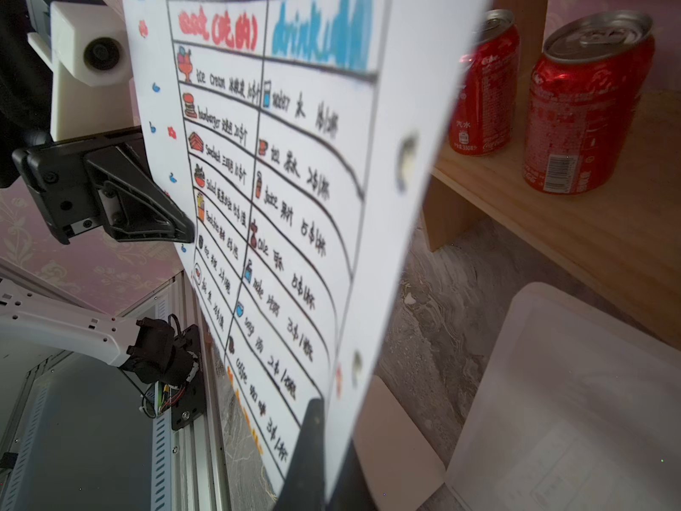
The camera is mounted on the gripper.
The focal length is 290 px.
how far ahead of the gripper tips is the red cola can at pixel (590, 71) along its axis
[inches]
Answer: approximately 5.9 in
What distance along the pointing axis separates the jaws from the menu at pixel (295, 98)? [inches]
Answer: approximately 1.2 in
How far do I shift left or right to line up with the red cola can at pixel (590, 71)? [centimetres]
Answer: 17.1 cm to the right
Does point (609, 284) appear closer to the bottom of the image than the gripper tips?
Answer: no
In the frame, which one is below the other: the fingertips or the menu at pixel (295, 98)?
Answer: the fingertips
